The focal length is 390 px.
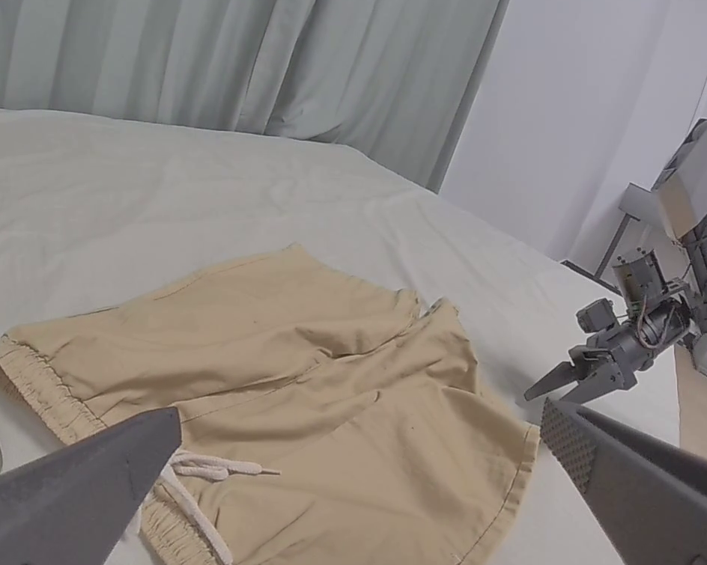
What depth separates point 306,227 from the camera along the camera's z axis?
2.407 ft

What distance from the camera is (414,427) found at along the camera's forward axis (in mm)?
361

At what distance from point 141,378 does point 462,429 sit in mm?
308

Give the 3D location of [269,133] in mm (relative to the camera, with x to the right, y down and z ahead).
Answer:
(-334, -579, 1429)

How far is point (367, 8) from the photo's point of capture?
128.3 cm

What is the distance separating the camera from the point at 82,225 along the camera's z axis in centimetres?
46.2

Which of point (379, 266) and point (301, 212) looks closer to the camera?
point (379, 266)

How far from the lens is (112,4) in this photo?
0.764 meters

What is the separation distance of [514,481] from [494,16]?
7.497 ft

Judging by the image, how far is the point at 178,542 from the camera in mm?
212

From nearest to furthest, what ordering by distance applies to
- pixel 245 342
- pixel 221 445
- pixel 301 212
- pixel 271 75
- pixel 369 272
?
pixel 221 445 → pixel 245 342 → pixel 369 272 → pixel 301 212 → pixel 271 75

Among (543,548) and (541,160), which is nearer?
(543,548)

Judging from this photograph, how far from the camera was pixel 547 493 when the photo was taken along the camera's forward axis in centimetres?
35.4

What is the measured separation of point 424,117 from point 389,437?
190.1 centimetres

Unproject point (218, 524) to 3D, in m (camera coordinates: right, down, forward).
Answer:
(-0.087, 0.161, 0.231)

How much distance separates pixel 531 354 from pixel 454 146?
6.024ft

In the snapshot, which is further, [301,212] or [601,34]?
[601,34]

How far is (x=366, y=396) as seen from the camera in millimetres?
376

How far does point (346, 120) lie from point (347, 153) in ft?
0.596

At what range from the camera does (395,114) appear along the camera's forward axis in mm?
1806

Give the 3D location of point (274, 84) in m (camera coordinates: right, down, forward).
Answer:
(-0.285, -0.696, 1.248)

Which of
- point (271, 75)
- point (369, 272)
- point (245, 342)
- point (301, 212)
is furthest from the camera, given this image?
point (271, 75)

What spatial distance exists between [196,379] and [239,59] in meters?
1.227
